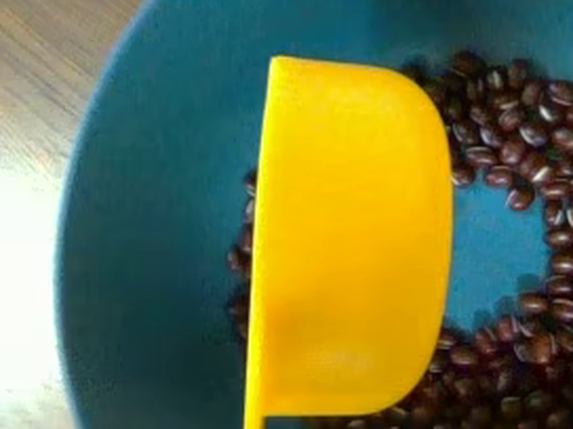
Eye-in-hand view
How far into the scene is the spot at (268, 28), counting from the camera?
Approx. 176 mm

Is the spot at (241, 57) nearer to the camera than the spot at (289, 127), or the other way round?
The spot at (289, 127)

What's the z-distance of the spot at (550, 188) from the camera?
Approx. 173 mm

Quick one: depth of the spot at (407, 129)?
Approx. 109 mm

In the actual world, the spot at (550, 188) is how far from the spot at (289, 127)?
Approx. 96 mm

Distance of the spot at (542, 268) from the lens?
Approx. 174 mm

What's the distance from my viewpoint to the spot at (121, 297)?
Approx. 177 mm

